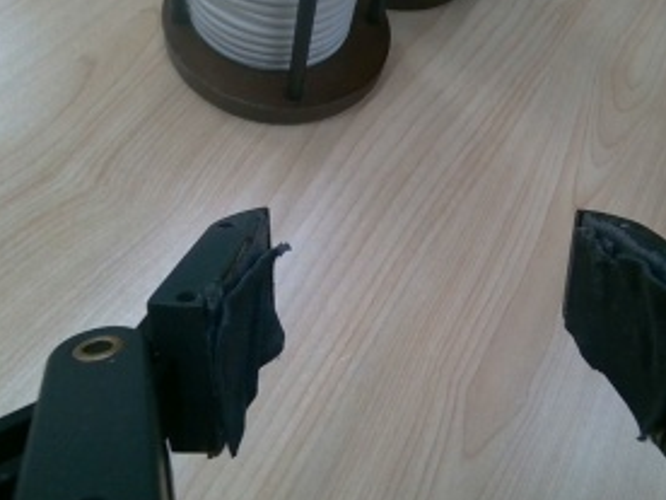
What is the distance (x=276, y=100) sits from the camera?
0.751 feet

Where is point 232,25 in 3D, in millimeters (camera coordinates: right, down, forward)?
(-41, -92, 216)

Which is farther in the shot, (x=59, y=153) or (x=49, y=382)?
(x=59, y=153)

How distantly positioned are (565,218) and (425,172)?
0.229ft

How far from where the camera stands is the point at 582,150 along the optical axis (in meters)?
0.257

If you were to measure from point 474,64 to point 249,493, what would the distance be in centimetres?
22.7

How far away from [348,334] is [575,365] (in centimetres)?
9.5

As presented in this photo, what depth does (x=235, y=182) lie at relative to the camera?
0.223 meters

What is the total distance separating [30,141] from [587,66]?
27.9 cm

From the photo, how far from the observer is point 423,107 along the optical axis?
25.3cm

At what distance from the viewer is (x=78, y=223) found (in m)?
0.206

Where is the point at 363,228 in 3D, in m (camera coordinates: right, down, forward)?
(0.013, -0.009, 0.222)

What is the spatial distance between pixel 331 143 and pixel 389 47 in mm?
71

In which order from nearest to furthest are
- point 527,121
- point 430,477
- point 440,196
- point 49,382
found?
point 49,382 → point 430,477 → point 440,196 → point 527,121

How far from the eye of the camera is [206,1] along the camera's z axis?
0.213 m

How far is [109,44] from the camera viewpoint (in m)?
0.243

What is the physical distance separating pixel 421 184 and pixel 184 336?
17.7 centimetres

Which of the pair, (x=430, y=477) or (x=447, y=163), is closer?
(x=430, y=477)

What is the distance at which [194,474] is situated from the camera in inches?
6.94

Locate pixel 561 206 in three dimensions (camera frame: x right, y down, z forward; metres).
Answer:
(0.108, -0.021, 0.241)

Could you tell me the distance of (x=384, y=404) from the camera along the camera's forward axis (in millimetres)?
193

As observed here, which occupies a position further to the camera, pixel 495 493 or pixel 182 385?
pixel 495 493

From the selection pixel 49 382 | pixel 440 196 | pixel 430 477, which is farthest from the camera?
pixel 440 196
